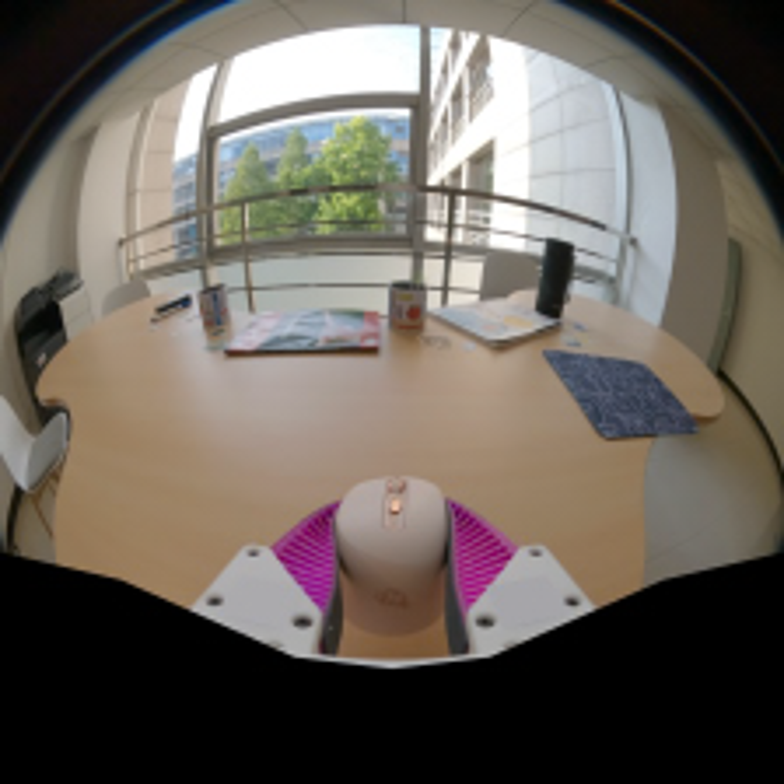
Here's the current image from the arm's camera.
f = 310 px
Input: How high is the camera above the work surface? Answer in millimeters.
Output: 224 millimeters
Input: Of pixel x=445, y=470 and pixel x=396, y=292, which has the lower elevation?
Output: pixel x=445, y=470
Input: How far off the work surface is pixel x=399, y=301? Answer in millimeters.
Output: 62 millimeters
